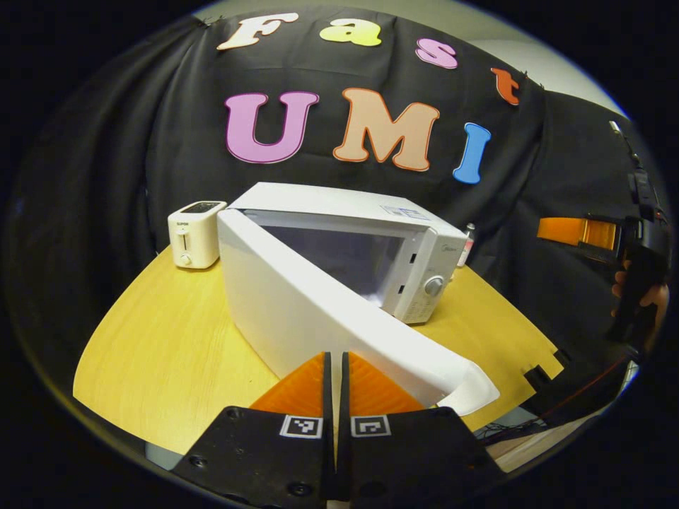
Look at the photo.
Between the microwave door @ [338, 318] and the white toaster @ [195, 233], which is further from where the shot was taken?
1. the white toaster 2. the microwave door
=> 1
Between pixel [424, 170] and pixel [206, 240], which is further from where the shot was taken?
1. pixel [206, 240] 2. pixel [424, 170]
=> 2
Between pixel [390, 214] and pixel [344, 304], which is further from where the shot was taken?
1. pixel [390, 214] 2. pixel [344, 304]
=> 1
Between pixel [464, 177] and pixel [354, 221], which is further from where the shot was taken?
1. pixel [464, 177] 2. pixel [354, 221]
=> 1
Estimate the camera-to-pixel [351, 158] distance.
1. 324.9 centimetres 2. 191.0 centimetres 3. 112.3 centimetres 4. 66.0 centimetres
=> 4
